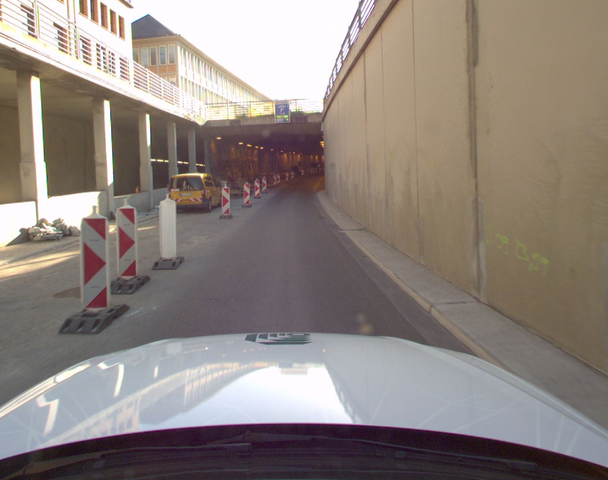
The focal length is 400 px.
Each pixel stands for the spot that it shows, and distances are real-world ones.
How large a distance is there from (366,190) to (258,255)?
4.17 meters

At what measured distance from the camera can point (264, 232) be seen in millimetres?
11201

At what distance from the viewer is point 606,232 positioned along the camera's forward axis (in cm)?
295

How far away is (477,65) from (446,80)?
81 cm

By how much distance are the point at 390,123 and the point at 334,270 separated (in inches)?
125

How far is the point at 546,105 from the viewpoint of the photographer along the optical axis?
3345 millimetres

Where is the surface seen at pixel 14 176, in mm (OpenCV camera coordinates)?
(-12099, -2562, 15422)

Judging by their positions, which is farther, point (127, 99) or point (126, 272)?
point (127, 99)

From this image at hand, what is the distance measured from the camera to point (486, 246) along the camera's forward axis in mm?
4643

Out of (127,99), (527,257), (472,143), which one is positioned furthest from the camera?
(127,99)

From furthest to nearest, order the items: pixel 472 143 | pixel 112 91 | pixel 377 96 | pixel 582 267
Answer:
pixel 112 91, pixel 377 96, pixel 472 143, pixel 582 267

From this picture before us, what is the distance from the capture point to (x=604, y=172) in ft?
9.45

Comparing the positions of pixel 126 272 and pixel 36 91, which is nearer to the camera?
pixel 126 272

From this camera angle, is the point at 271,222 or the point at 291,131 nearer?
the point at 271,222

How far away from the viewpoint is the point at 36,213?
10017 millimetres

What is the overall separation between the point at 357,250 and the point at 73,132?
18.1m

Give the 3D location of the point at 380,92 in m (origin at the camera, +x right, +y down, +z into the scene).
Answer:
(1.64, -3.16, 8.40)

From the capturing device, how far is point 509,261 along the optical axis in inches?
165

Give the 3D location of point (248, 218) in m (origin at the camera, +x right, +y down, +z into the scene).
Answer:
(-2.17, -0.82, 14.92)

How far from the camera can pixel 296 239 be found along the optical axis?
10.1 m

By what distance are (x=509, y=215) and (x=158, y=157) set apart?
3156cm

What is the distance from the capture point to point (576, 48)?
292 centimetres

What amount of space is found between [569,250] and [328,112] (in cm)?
1894
